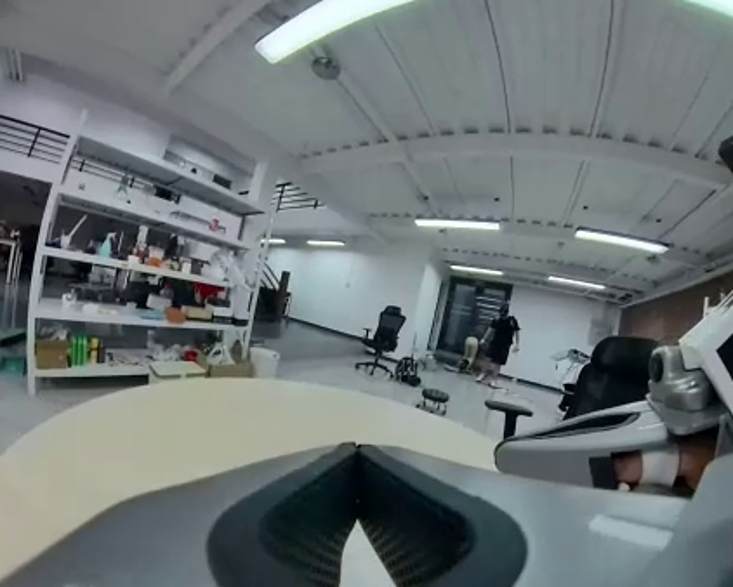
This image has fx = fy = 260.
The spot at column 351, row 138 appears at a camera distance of 279 centimeters.
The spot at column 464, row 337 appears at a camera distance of 575 centimeters.
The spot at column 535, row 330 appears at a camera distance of 531 centimeters.
